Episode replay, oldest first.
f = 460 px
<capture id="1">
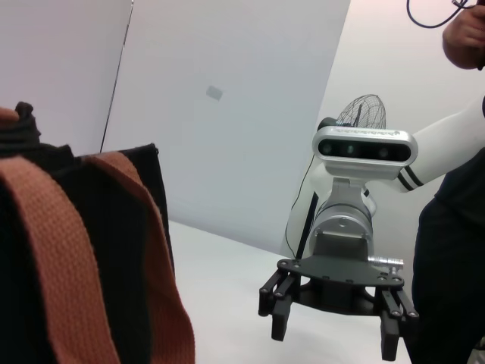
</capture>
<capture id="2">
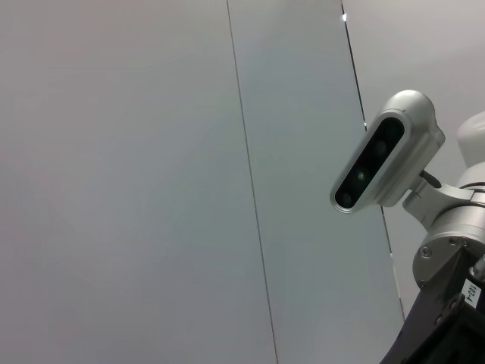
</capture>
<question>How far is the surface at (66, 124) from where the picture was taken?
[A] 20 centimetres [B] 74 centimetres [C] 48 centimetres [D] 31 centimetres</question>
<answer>C</answer>
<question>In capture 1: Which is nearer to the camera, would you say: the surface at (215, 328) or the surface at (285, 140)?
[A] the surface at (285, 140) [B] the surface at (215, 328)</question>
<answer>B</answer>
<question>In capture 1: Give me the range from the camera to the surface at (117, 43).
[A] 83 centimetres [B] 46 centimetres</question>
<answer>A</answer>
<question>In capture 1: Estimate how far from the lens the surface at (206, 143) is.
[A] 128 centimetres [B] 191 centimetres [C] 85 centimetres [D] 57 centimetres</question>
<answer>C</answer>
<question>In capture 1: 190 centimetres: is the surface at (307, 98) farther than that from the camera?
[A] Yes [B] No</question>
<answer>B</answer>
